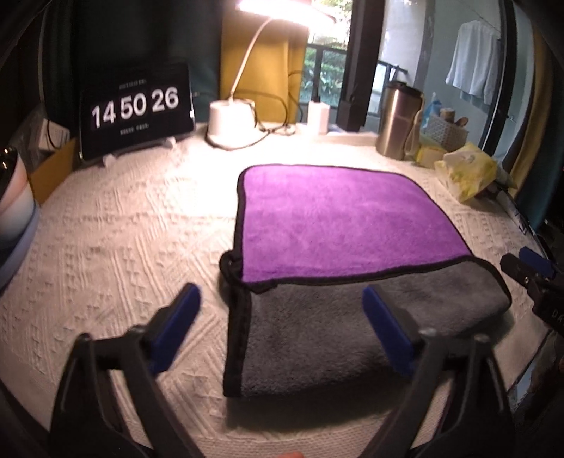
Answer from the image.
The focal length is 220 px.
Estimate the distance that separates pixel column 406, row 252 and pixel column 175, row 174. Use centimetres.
around 31.7 centimetres
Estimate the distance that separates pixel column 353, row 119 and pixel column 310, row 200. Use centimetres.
around 27.6 centimetres
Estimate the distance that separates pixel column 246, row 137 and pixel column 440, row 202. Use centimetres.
around 37.1 centimetres
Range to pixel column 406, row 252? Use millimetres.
around 203 millimetres
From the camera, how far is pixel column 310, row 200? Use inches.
around 10.0 inches
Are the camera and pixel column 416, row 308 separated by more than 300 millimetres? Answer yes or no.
no
